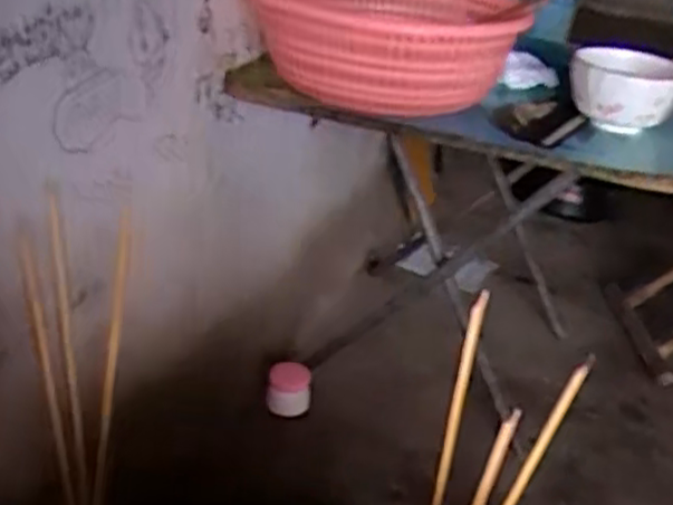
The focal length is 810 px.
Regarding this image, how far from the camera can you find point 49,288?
0.736m

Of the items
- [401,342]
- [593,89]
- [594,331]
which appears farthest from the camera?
[594,331]

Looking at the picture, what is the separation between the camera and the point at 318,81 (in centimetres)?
95.6

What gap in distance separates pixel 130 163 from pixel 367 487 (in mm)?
507

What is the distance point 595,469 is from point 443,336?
0.980ft

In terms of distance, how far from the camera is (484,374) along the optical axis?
109.8 cm

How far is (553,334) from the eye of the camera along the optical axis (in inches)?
57.73

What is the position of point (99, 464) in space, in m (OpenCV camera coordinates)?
(-0.243, 0.217, 0.839)

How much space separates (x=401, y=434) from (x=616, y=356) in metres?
0.459

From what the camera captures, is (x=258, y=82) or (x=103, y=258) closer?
(x=103, y=258)

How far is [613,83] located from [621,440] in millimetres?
565

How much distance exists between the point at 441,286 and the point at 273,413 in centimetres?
30.2

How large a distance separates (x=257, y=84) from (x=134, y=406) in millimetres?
480

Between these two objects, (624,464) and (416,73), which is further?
(624,464)

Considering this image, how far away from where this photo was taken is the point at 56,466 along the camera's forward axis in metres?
0.844

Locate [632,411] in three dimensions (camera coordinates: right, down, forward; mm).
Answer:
(460, 247, 1233)

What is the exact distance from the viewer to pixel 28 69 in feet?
2.204

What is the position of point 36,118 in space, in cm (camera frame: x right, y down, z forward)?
(-25.5, -11.3, 69.7)

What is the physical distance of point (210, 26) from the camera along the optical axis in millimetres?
972

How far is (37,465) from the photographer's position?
84.0 centimetres

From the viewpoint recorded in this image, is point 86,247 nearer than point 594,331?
Yes

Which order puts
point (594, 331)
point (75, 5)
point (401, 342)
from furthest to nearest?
point (594, 331), point (401, 342), point (75, 5)

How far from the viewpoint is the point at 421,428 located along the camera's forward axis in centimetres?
112.8
